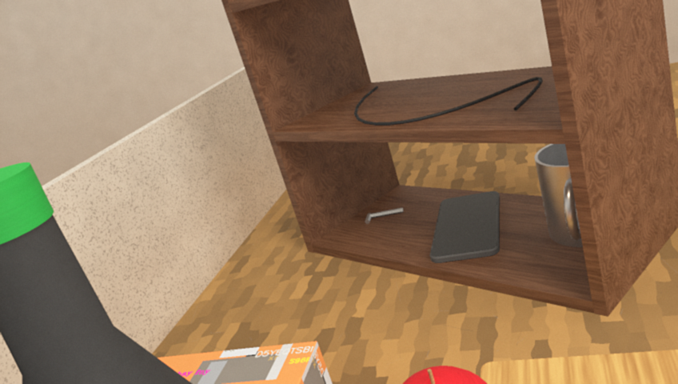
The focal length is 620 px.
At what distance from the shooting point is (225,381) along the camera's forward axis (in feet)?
1.606

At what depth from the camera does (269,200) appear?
130.2 centimetres

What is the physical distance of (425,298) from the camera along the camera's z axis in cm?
62.4

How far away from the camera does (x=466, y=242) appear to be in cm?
66.6

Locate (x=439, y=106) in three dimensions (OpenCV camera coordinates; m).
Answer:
(0.103, -0.088, 0.635)

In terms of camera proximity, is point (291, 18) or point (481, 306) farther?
point (291, 18)

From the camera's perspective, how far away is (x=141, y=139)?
94.0 cm

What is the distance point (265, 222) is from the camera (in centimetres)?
95.2

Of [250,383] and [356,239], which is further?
[356,239]

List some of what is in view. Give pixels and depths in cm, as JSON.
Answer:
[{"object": "phone", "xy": [467, 228], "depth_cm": 69.5}, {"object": "hex key", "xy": [383, 214], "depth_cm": 81.2}]

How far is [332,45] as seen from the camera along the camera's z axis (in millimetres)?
798

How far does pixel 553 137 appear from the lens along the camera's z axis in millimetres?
478

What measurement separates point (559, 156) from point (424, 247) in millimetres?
176

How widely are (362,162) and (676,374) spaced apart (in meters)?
0.491

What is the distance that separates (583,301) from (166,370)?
0.408 meters

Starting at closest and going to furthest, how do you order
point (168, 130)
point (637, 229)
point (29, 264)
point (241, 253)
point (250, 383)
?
1. point (29, 264)
2. point (250, 383)
3. point (637, 229)
4. point (241, 253)
5. point (168, 130)

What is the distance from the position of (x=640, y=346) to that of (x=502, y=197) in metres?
0.311

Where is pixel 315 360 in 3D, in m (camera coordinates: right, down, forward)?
(-0.019, 0.135, 0.496)
